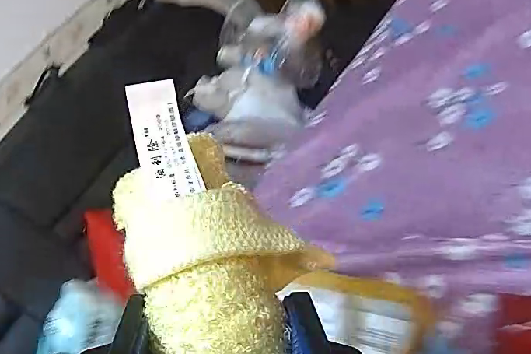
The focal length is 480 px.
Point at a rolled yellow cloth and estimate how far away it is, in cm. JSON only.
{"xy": [211, 314], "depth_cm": 10.4}
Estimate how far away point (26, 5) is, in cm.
136.4
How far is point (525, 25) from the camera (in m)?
0.414
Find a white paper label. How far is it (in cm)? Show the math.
Location: (160, 141)
Edge pixels: (136, 148), (185, 133)
Size in the image = sqrt((185 - 136)^2 + (148 - 133)^2) = 51 px
Real size ≈ 1.4 cm
Depth = focal length * real size / size in the image = 480 * 1.4 / 51 = 13.2 cm
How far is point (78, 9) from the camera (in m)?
1.463
